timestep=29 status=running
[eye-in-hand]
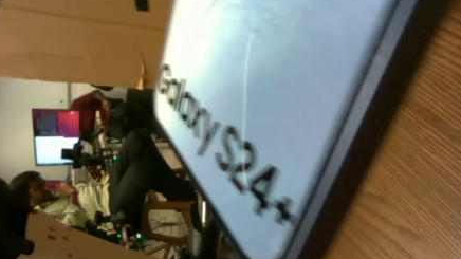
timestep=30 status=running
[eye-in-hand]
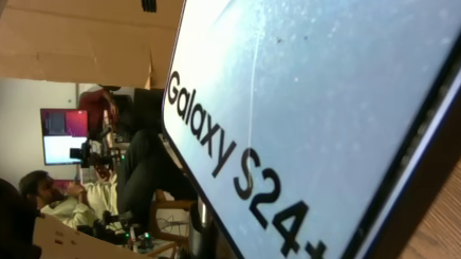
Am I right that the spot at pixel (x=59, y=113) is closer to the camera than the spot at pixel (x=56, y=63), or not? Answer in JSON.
{"estimate": false}
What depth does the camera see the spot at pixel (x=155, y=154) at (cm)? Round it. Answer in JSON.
{"estimate_cm": 175}
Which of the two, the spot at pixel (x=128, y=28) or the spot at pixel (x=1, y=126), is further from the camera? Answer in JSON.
{"estimate": "spot at pixel (x=1, y=126)"}
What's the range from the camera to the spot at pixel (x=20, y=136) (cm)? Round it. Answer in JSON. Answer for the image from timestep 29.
{"estimate_cm": 266}
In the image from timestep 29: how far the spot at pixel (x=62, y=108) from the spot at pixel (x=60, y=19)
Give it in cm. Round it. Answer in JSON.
{"estimate_cm": 193}
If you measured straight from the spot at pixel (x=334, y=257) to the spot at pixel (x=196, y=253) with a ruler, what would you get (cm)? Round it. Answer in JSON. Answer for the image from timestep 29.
{"estimate_cm": 35}
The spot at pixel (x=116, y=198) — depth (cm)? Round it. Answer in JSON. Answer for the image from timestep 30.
{"estimate_cm": 187}
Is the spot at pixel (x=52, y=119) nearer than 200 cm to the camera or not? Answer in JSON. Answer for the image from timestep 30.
{"estimate": false}
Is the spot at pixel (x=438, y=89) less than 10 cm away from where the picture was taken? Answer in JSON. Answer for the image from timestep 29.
{"estimate": false}
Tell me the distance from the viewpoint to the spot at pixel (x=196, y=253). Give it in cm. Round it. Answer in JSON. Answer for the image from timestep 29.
{"estimate_cm": 8}
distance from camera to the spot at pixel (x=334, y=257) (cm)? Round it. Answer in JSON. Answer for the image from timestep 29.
{"estimate_cm": 38}
